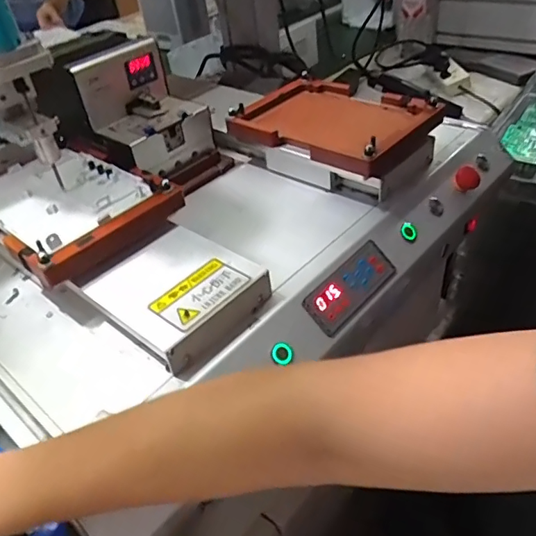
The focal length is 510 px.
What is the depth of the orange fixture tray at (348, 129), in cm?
64.1
